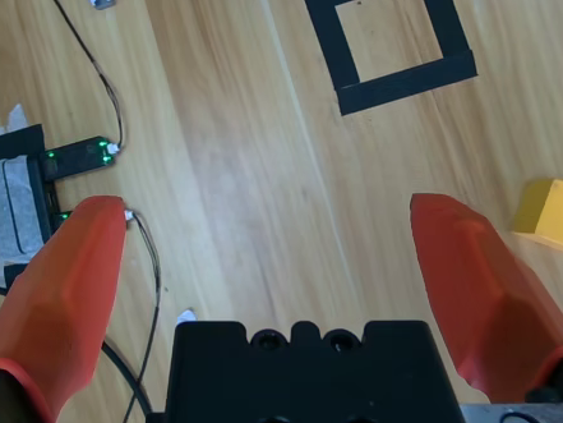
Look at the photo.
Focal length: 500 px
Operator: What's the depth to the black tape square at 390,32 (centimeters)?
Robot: 37.0 centimetres
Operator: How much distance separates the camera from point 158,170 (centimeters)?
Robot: 38.2 centimetres
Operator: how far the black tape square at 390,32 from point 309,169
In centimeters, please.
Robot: 11.8 centimetres
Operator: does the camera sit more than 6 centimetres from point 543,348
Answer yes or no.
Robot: yes
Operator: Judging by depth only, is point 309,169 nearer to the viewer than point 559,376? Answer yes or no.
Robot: no
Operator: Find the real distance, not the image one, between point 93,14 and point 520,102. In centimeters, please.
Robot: 33.1 centimetres
